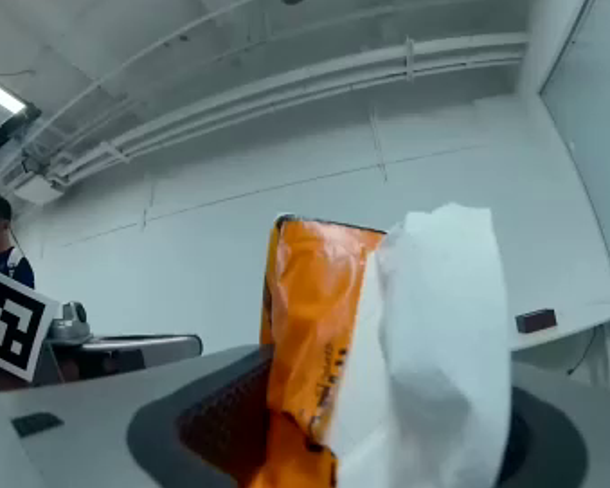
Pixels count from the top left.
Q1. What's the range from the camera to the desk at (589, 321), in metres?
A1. Roughly 1.224 m.

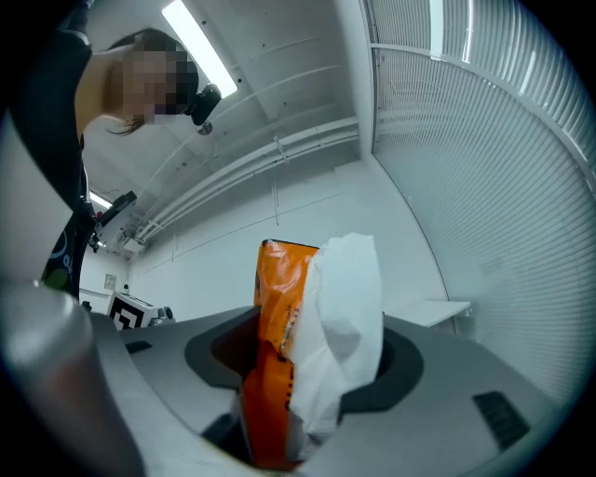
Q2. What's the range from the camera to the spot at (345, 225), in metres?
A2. Roughly 1.736 m.

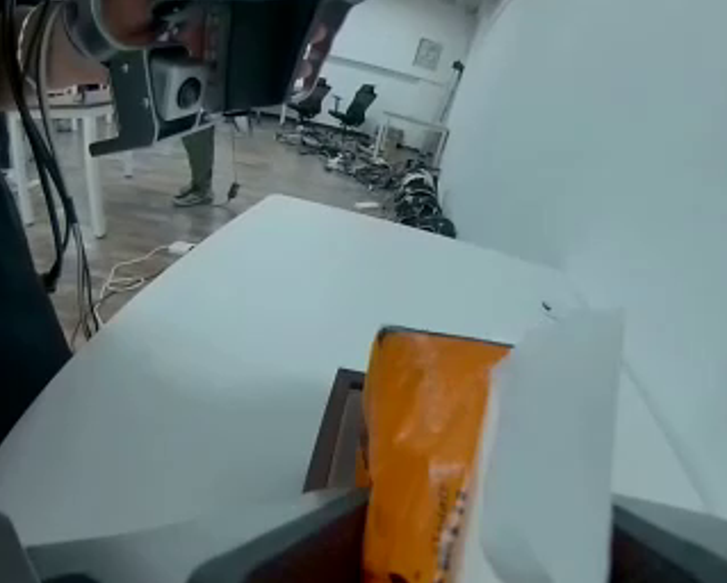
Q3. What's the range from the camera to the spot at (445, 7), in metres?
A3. Roughly 4.693 m.

